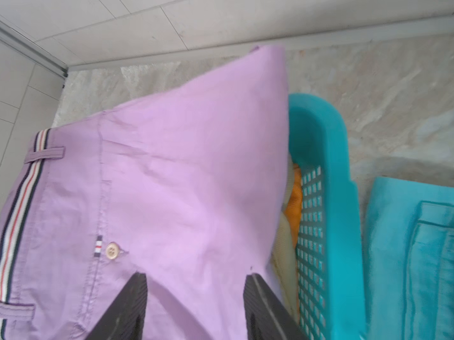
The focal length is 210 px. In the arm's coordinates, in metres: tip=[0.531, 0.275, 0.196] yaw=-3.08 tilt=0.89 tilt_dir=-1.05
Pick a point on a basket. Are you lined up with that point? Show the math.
Basket: at (328, 250)
Where the gripper would land if it went straight down: (271, 248)
Offset right in the image ≈ 0.053 m
Offset up in the image ≈ 0.008 m
Image right, in the arm's axes = (cos(yaw), sin(yaw)) = (cos(-3.08), sin(-3.08)) = (-0.998, -0.062)
Image up, in the arm's axes = (-sin(yaw), cos(yaw)) = (0.062, -0.998)
Move = offset right · image right + offset up · image up = 0.053 · (-0.998, -0.062) + 0.008 · (0.062, -0.998) = (-0.052, -0.011) m
Goal = tip + move = (0.531, 0.275) + (-0.052, -0.011) = (0.479, 0.264) m
Length of the move = √((-0.052)² + (-0.011)²) = 0.053 m
Lined up (within 0.02 m)? 0.053 ≥ 0.02, so no
